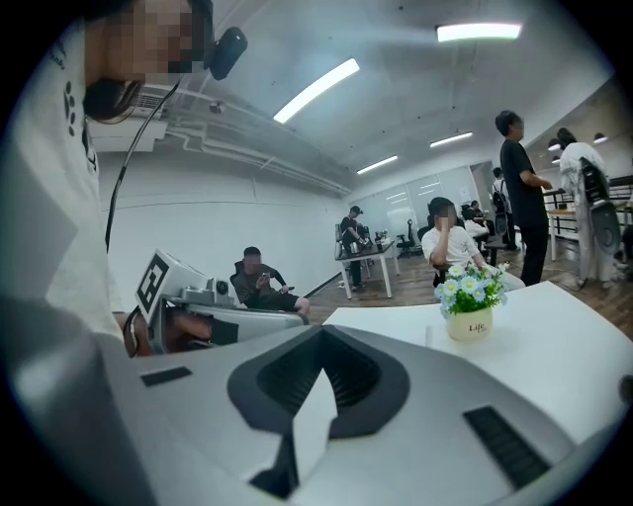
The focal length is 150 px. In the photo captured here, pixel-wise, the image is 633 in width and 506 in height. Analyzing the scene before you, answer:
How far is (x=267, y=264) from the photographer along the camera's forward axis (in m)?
2.594

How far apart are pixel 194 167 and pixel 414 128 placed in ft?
17.309

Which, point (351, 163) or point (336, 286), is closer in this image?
point (336, 286)

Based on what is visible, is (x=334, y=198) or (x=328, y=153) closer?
(x=328, y=153)

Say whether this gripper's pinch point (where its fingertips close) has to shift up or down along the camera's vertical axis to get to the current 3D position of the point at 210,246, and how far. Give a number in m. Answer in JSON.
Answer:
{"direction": "up", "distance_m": 0.113}

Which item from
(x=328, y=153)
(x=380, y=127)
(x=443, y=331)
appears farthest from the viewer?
(x=328, y=153)

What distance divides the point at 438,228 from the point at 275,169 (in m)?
2.816

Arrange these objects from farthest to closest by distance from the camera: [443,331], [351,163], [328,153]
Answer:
[351,163] > [328,153] > [443,331]

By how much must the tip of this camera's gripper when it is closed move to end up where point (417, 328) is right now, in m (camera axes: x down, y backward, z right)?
(0.185, -0.272, 0.299)

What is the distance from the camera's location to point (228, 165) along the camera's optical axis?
7.171 feet

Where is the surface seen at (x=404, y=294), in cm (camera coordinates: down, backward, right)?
(68.7, -214.1, 129.8)

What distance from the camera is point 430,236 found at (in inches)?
41.60

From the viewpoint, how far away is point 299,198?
3.534 m

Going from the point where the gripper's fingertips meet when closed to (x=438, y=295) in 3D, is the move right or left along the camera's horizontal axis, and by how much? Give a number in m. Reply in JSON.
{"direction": "right", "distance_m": 0.302}

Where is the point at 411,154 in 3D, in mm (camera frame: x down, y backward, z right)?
(-3176, -3983, 2968)

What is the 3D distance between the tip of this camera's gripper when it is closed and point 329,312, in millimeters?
2396

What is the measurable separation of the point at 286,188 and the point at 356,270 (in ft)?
7.930

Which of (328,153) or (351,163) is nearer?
(328,153)

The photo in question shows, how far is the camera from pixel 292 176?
10.149 ft

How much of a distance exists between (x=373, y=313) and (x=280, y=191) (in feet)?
10.424

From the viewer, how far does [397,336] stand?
0.383 meters

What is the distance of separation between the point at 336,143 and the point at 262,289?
13.193ft

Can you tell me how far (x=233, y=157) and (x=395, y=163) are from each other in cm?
478.5

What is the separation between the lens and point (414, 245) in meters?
4.155

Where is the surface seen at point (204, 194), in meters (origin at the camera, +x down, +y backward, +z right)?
(-0.861, -1.844, -1.789)

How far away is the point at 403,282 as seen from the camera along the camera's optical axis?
2576 mm

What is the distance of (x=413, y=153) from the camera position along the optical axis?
12.944 ft
